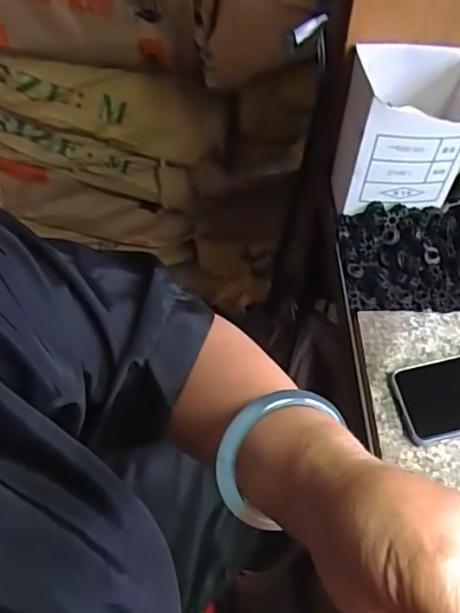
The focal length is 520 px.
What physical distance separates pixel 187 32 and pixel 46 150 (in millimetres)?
425

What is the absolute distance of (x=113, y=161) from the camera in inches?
46.89

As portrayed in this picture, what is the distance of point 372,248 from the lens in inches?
22.58

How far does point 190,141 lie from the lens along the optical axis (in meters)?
1.097

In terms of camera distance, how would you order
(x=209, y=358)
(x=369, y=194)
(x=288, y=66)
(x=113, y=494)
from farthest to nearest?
(x=288, y=66), (x=369, y=194), (x=113, y=494), (x=209, y=358)

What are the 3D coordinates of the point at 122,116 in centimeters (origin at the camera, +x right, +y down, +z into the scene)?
(-19.6, -34.6, 109.6)

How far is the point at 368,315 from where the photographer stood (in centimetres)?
51.4

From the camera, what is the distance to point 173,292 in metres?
0.326

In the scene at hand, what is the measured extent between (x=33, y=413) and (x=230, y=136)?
889 mm

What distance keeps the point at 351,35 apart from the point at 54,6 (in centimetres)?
59.8

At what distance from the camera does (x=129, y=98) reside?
3.512ft

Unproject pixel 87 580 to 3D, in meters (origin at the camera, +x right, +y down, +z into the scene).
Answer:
(-0.078, 0.154, 0.278)

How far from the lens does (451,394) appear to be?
44.3cm

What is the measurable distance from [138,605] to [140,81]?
0.934 metres

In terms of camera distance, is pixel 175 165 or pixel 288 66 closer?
pixel 288 66

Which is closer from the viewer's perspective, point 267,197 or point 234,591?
point 234,591

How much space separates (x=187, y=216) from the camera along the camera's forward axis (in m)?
1.321

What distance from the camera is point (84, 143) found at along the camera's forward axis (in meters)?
1.173

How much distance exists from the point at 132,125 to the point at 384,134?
2.254 ft

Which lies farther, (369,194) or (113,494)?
(369,194)

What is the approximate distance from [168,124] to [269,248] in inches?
15.89

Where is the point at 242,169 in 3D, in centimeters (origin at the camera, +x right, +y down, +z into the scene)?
(3.5, -27.5, 116.6)

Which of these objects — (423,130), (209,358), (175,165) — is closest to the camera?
(209,358)
